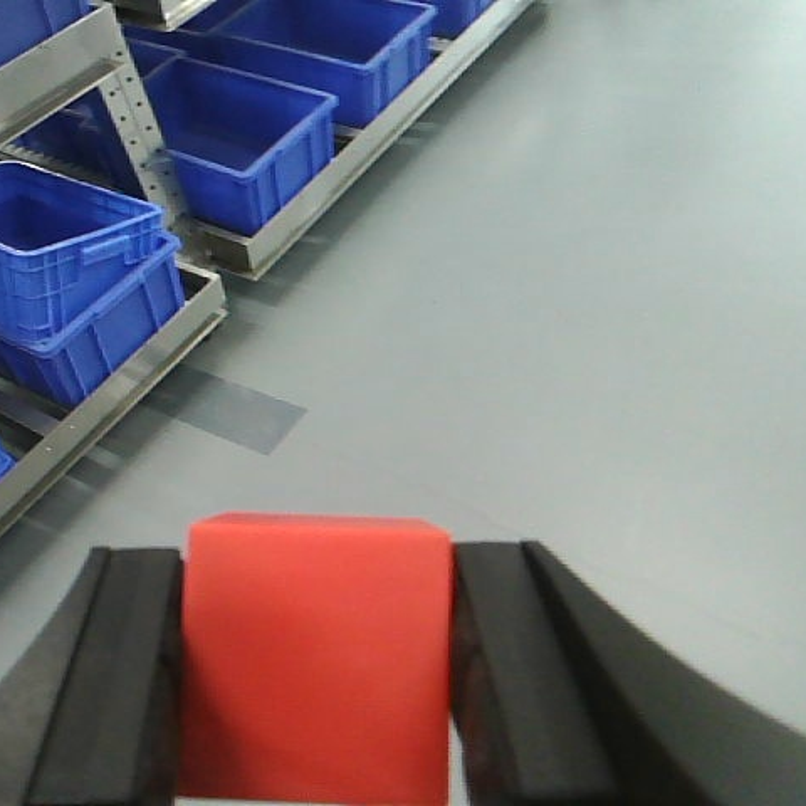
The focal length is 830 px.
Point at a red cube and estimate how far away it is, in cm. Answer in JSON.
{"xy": [316, 657], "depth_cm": 10.4}
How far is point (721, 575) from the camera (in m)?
1.193
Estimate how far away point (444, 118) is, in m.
2.372
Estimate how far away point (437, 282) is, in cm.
176.7
